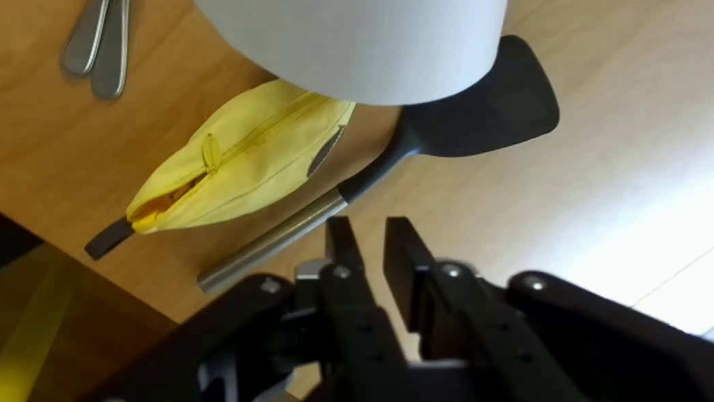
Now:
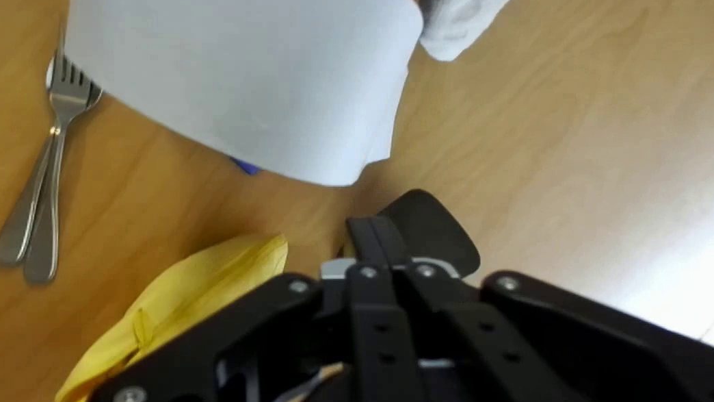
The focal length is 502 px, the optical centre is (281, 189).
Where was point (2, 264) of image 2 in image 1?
[70, 74]
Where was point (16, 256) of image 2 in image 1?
[83, 67]
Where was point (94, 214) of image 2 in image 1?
[165, 28]
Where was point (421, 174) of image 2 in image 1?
[519, 16]
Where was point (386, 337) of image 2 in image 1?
on the gripper
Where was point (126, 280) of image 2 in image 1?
[193, 103]
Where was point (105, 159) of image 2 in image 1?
out of view
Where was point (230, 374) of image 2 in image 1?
on the gripper
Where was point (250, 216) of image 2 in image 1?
hidden
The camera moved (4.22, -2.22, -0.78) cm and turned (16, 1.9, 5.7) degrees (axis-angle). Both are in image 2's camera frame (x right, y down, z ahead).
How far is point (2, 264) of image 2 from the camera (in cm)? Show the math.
Match in image 1: (70, 74)
Lens distortion: small
Corrected for the turn = (70, 74) rotated by (-16, -1.9, -5.7) degrees = (51, 237)
Disparity in x = 51 − 2 = 49 px
Pixels from centre = 51 − 281 = -230 px
Depth = (focal length × move right − pixels from centre × move ahead) / disparity = (502 × 4.22 − (-230) × (-0.78)) / 49 = (2118.44 − 179.4) / 49 = 1939.04 / 49 = 39.6 cm
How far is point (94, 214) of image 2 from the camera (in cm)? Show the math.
Match in image 1: (165, 28)
Lens distortion: small
Corrected for the turn = (165, 28) rotated by (-16, -1.9, -5.7) degrees = (145, 185)
Disparity in x = 145 − 94 = 51 px
Pixels from centre = 145 − 281 = -136 px
Depth = (focal length × move right − pixels from centre × move ahead) / disparity = (502 × 4.22 − (-136) × (-0.78)) / 51 = (2118.44 − 106.08) / 51 = 2012.36 / 51 = 39.5 cm
